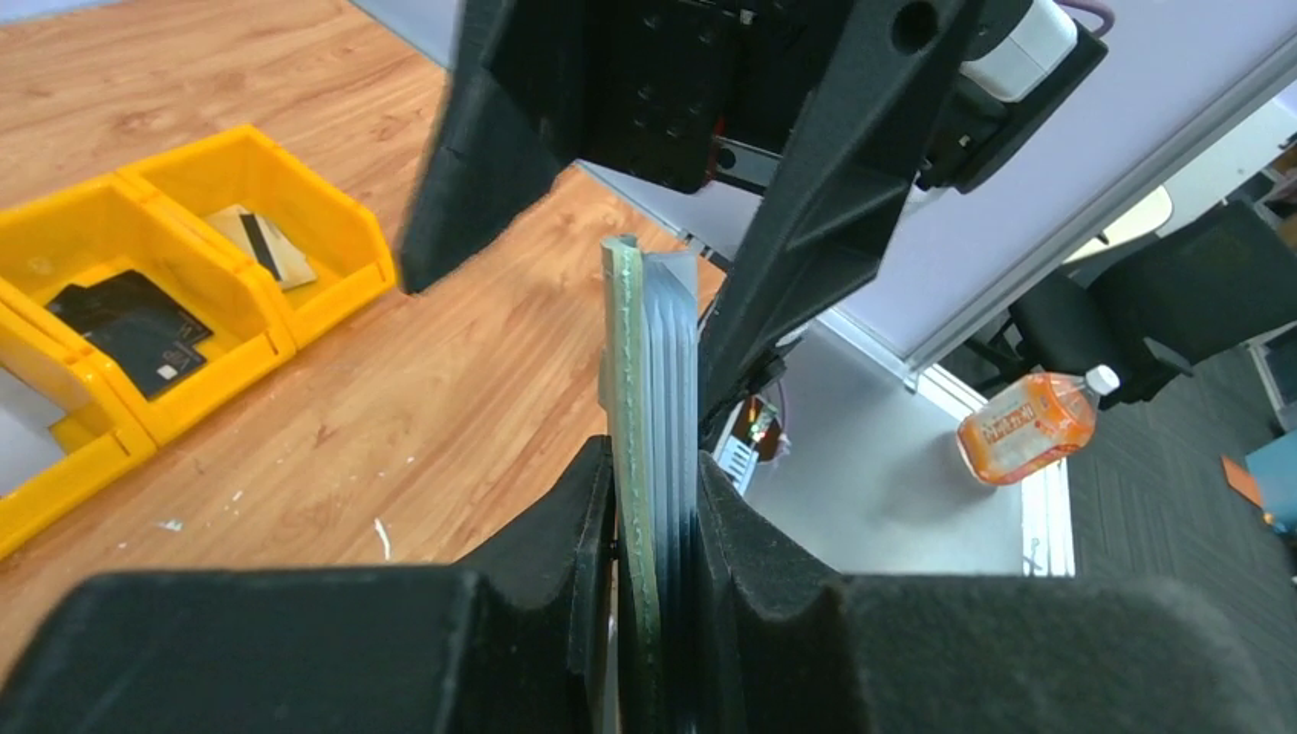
Prompt: I need the length of the orange bottle. (in cm) Roughly is fine. Number only.
Response: 20

Prompt: What's the grasp width for the orange bottle (cm)? Roughly is fine. Number only.
Response: 10

Prompt: i need the depth for the orange bottle
(in cm) Roughly is fine. Number only.
Response: 80

